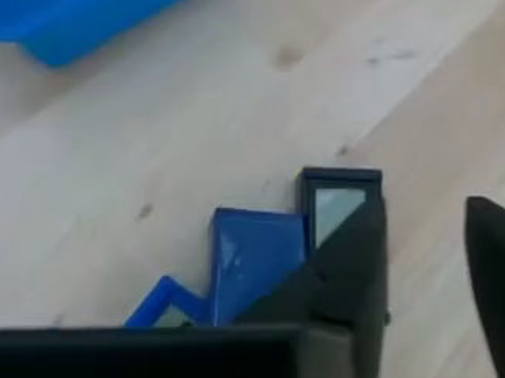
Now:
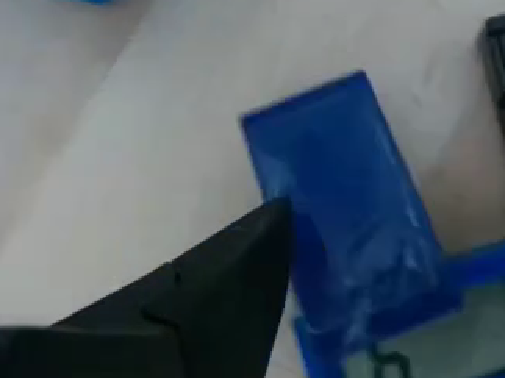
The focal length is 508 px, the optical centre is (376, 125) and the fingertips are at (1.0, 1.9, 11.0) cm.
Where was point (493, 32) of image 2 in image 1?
[306, 176]
